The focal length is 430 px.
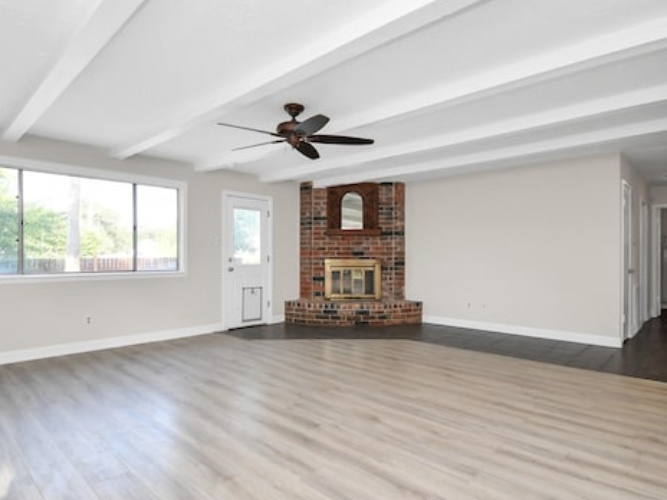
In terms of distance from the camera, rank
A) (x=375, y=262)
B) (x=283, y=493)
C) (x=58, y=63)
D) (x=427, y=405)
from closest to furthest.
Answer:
(x=283, y=493) → (x=58, y=63) → (x=427, y=405) → (x=375, y=262)

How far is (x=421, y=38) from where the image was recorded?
2651 mm

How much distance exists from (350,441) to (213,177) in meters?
4.67

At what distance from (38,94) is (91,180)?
7.07ft

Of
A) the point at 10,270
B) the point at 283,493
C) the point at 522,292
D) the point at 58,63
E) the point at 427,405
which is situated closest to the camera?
the point at 283,493

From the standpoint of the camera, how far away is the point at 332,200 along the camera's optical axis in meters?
7.34

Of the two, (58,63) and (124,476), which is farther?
(58,63)

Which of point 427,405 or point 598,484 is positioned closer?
point 598,484

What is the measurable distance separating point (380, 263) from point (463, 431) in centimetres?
464

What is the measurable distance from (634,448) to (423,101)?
2.76 m

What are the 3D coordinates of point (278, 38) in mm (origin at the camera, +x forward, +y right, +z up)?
(2575, -339, 1280)

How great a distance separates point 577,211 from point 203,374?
16.2 feet

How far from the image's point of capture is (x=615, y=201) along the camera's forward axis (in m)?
5.34

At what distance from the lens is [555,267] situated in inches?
229

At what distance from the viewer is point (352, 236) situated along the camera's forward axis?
7.31 m

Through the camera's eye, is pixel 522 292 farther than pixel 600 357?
Yes

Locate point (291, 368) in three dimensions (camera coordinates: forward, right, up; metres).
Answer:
(4.26, -0.43, -1.19)

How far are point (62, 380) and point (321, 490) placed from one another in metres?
2.95

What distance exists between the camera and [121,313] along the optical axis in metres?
5.21

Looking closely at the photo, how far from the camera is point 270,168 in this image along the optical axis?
643 centimetres

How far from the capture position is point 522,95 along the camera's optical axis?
3.62 meters

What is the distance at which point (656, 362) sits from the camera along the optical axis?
4.55m

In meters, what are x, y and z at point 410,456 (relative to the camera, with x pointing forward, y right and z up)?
(2.44, 0.43, -1.17)
